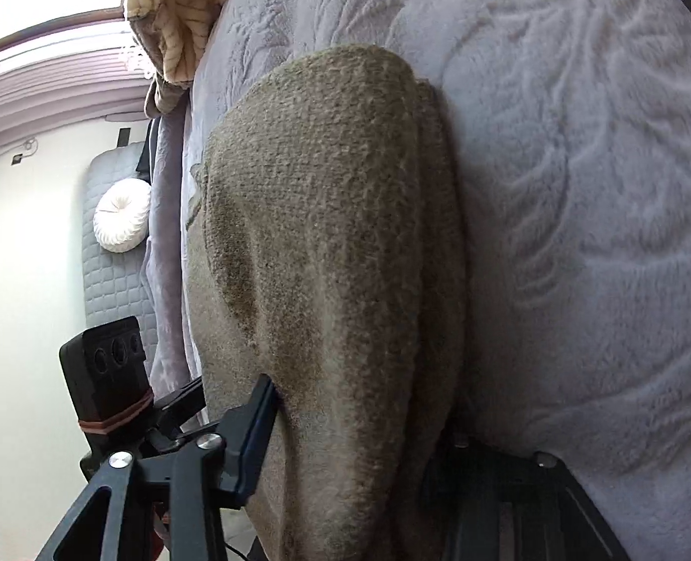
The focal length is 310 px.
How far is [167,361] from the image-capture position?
2.348 feet

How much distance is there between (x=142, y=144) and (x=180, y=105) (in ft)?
4.14

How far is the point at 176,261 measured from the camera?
615 mm

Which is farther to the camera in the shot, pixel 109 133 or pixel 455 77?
pixel 109 133

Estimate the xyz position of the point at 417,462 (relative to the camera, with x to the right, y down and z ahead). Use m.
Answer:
(0.018, 0.045, 0.066)

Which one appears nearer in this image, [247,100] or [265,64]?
[247,100]

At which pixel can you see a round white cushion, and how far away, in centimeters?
(122, 223), 112.6 centimeters

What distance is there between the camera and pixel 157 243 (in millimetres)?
594

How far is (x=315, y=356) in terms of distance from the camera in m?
0.08

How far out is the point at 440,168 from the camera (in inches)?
2.50

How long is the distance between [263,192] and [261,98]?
0.03 m

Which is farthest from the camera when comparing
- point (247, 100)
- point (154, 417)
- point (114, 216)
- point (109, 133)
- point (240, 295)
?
point (109, 133)

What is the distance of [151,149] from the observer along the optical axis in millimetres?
564

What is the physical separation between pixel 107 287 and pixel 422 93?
1599 millimetres

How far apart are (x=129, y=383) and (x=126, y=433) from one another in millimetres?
42

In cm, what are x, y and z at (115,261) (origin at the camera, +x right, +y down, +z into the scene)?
(-111.4, -11.6, 119.9)

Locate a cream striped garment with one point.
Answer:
(179, 16)

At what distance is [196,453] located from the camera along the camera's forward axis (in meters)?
0.07

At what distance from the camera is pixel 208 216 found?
0.10 m
